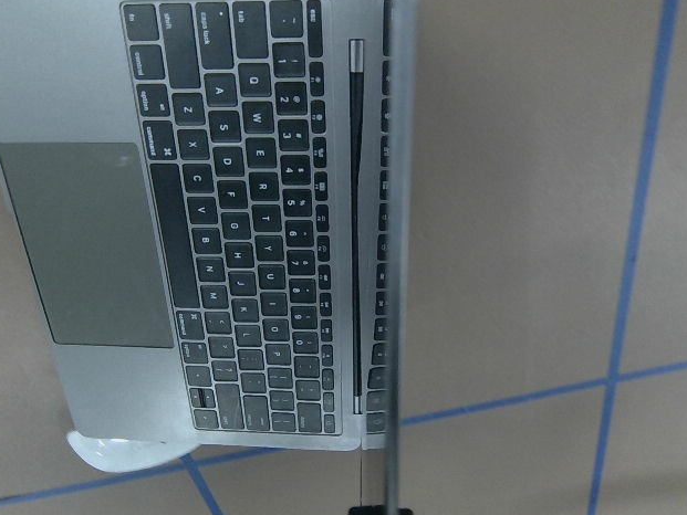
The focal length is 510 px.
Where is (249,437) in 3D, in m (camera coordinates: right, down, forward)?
(-0.070, 0.134, 0.383)

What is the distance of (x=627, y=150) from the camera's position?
1.155ft

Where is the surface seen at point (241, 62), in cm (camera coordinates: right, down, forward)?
(-5.1, -9.8, 25.9)

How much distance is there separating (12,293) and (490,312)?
1.143 ft

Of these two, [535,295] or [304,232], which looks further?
[535,295]

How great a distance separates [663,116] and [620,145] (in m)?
0.03

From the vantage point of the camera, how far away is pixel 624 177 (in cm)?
36.2

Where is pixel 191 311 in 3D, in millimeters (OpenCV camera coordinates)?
(-97, 34, 330)

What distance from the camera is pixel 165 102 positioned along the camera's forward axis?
0.27m

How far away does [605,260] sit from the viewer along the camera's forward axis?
39.8 centimetres

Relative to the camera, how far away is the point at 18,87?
0.888ft

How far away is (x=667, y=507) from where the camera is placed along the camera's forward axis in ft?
1.92

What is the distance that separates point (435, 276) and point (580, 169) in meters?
0.13

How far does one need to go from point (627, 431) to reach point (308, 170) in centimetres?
44.0

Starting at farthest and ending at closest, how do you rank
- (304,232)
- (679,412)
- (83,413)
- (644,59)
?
1. (679,412)
2. (83,413)
3. (644,59)
4. (304,232)

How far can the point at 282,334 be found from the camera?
33.3 cm

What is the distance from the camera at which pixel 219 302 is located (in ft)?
1.06

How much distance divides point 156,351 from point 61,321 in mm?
67

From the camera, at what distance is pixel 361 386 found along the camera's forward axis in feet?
1.15

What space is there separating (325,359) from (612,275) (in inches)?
9.46

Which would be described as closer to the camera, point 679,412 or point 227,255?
point 227,255

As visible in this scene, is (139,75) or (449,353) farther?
(449,353)

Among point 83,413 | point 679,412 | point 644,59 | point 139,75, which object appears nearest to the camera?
point 139,75
